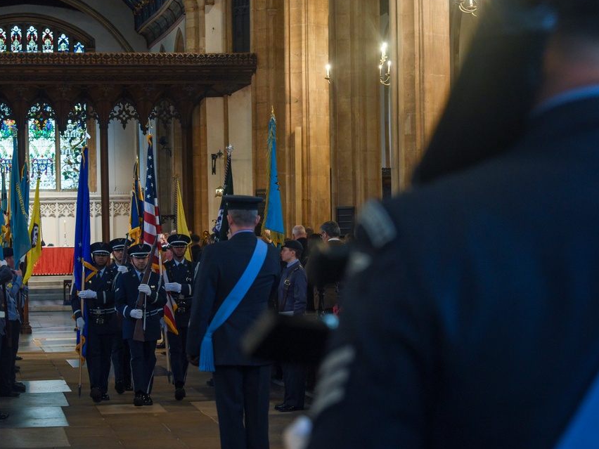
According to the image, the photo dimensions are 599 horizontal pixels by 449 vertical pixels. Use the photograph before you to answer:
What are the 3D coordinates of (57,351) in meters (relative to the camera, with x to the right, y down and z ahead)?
(-3.35, 1.76, 13.61)

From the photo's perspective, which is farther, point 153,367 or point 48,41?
point 48,41

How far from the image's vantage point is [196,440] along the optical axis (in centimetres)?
711

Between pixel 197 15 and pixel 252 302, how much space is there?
20520 millimetres

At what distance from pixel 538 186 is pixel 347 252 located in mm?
281

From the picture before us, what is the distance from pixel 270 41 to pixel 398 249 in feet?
62.2

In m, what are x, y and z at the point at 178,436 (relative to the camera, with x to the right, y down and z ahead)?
(-0.90, 1.58, 7.32)

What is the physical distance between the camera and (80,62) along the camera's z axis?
1919 centimetres

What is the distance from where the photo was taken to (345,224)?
15.6 meters

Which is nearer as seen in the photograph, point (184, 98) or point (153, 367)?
point (153, 367)

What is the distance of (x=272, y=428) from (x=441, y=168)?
6636mm

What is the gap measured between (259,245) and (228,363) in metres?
0.69

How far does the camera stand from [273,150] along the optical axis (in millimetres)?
12569

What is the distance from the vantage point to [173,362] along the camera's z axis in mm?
9350

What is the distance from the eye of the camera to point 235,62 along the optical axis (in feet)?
64.0

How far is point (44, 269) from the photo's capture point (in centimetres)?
2712

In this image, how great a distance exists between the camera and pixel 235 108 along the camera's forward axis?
72.9 feet

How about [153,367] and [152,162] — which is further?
[152,162]

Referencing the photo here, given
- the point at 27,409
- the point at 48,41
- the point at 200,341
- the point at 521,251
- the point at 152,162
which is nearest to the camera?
the point at 521,251

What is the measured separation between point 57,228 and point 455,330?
3284cm

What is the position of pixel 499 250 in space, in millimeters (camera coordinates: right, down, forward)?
(179, 23, 882)

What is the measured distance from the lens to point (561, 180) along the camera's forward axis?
0.92 m

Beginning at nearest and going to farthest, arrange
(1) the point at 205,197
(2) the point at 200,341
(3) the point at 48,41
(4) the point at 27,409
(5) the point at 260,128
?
(2) the point at 200,341
(4) the point at 27,409
(5) the point at 260,128
(1) the point at 205,197
(3) the point at 48,41
